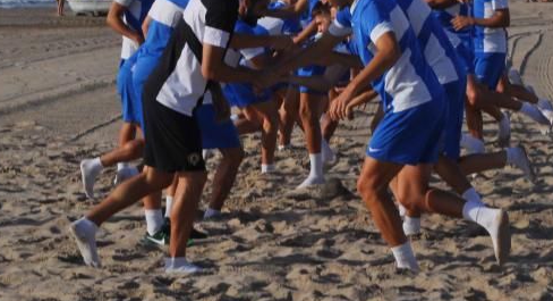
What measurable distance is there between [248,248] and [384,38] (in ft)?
6.20

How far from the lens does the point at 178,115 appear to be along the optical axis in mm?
6857

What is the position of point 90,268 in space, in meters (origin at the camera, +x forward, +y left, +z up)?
(7.25, 0.99, -0.63)

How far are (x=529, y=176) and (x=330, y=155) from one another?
1835mm

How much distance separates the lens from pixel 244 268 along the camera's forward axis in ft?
23.7

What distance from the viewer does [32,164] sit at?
35.9 ft

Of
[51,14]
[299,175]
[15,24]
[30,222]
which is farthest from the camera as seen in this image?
[51,14]

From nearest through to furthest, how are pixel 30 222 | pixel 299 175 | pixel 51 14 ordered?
pixel 30 222, pixel 299 175, pixel 51 14

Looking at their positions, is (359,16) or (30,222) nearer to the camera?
(359,16)

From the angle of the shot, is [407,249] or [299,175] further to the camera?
[299,175]

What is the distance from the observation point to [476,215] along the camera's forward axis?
697 cm

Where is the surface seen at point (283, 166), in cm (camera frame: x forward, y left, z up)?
(1077, -6, -13)

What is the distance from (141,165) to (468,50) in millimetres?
3001

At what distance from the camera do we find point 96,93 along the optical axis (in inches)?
666

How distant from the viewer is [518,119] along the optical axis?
13.8 m

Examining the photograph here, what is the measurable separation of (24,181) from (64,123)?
3.77 metres

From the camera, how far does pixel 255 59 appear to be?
24.8 ft

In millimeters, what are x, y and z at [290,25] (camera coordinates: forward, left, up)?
(11245, -118, 1042)

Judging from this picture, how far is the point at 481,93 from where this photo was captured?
10.3 meters

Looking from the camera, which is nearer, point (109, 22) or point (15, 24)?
point (109, 22)

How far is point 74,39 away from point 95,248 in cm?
2207

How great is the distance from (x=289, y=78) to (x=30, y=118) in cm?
731

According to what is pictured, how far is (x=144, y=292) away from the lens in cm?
670
